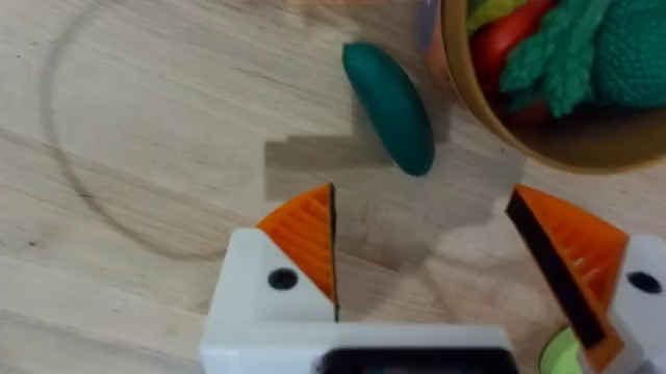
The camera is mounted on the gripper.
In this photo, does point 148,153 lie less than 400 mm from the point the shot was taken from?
yes

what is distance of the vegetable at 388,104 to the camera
Its depth is about 215 mm.

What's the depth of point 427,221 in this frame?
Depth: 278 mm.

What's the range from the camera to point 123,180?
Its depth is about 251 mm.

